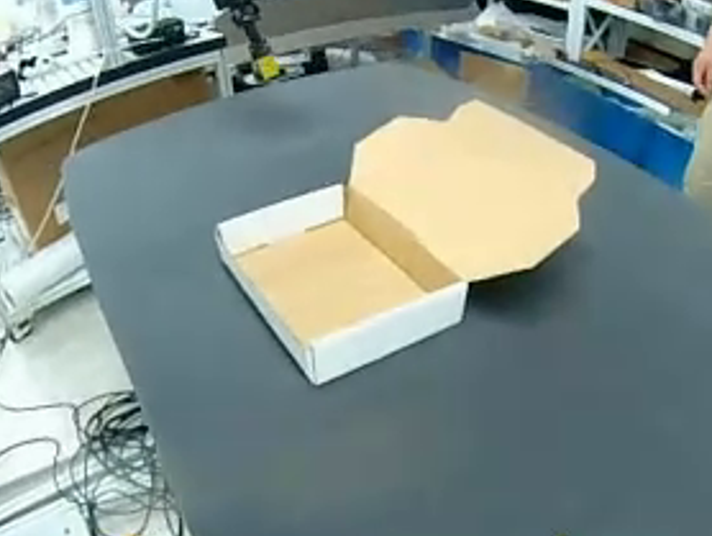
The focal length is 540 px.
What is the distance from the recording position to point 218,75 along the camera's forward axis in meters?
1.575

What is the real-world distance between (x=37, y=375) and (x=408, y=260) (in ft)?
4.620

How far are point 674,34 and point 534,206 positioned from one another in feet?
8.346

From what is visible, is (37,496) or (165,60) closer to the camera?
(37,496)

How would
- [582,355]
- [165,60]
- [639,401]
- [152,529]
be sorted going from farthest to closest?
[165,60], [152,529], [582,355], [639,401]

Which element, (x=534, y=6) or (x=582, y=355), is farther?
(x=534, y=6)

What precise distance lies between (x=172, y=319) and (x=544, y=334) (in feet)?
1.066

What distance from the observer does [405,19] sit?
237.0 cm

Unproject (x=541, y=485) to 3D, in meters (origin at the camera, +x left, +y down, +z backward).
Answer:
(-0.125, 0.140, -0.321)

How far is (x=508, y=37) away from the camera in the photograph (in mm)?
3007

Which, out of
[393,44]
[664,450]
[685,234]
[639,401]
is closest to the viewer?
[664,450]

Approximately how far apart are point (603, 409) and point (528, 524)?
0.392 feet

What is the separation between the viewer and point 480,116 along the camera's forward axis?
563 mm

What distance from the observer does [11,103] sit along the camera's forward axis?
1.265 meters

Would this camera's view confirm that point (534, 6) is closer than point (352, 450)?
No

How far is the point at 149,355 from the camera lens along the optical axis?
1.407ft

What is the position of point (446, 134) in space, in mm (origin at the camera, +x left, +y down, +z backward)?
(-96, -145, -563)

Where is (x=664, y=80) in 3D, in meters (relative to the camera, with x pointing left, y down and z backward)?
(-1.635, -1.082, -2.458)

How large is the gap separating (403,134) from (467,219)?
0.510 ft

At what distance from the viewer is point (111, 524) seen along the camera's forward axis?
3.350ft

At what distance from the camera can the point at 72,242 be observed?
5.285 ft

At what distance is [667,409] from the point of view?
36.6 cm

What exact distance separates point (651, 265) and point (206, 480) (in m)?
0.480
